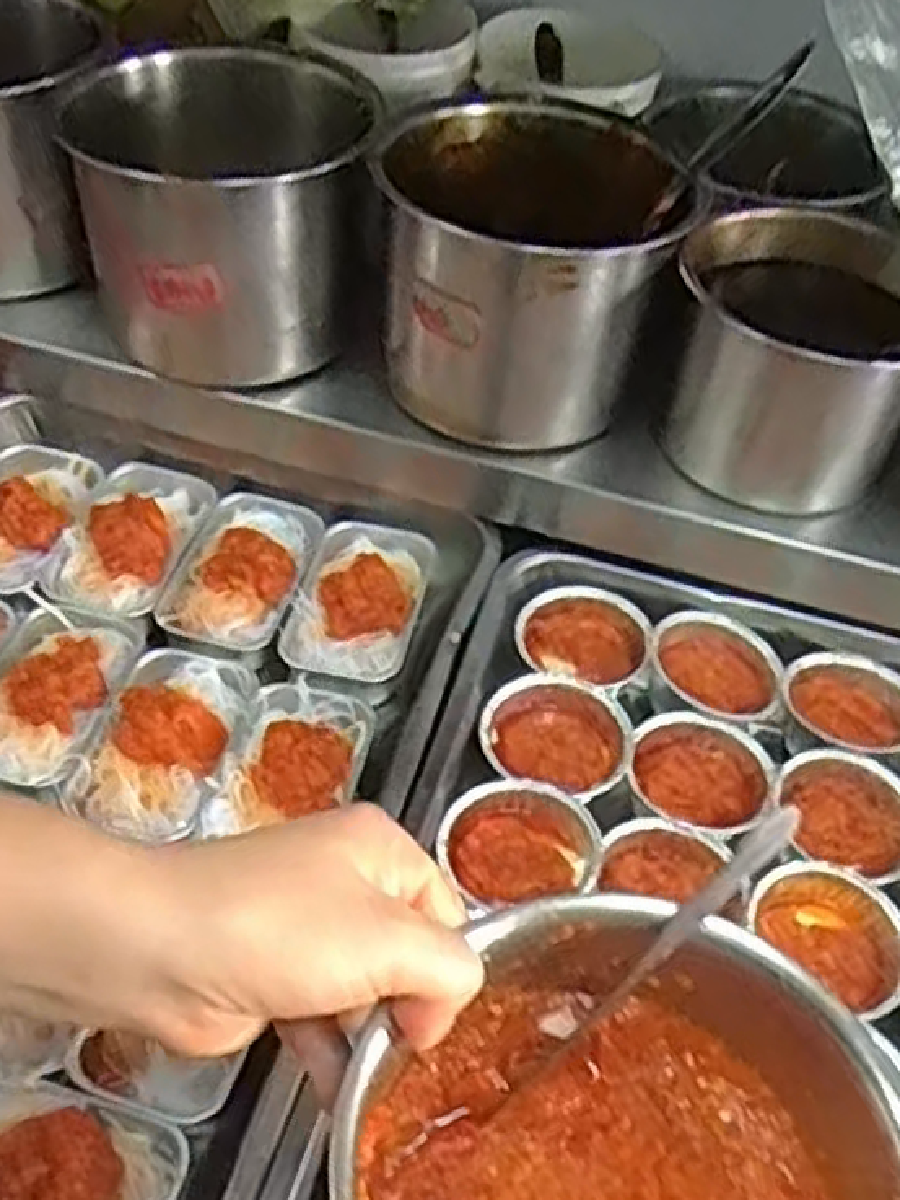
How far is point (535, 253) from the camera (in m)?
0.587
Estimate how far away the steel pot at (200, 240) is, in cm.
68.2
